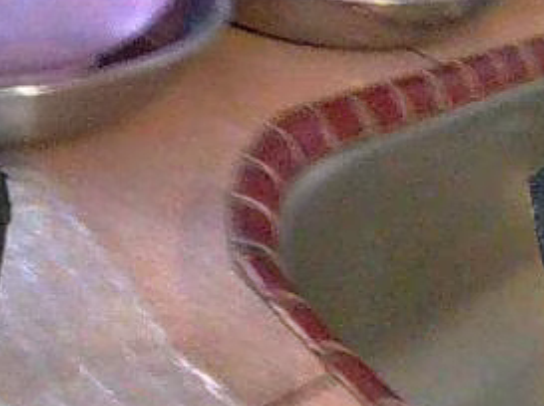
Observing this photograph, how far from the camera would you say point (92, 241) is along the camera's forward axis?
0.216 metres

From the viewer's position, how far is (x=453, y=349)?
1.279ft

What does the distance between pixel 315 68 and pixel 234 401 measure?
0.554 ft

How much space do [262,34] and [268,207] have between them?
11.5 cm

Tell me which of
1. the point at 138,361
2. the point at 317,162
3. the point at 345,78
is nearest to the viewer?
the point at 138,361

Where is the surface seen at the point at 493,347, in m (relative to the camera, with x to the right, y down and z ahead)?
(0.106, 0.069, 0.403)

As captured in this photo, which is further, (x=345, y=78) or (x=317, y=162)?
(x=345, y=78)

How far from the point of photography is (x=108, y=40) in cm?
24.7

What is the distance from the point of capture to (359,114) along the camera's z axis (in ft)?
0.972

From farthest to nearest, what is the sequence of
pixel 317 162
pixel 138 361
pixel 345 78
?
pixel 345 78 > pixel 317 162 > pixel 138 361

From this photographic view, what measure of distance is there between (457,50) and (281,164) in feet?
0.382

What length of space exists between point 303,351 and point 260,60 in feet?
0.504

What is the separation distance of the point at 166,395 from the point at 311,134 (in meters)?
0.129

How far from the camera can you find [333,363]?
0.625ft

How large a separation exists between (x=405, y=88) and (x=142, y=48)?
104 millimetres

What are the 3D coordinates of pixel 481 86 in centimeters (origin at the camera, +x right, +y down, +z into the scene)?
(8.5, -4.8, 33.0)

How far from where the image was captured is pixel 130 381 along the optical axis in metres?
0.179

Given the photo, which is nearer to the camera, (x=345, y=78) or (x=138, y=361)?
(x=138, y=361)

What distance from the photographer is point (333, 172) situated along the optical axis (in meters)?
0.287

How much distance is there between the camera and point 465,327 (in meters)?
0.395

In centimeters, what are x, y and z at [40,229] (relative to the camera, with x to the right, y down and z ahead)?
(-6.4, 0.7, 21.8)

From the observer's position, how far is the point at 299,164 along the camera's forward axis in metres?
0.272
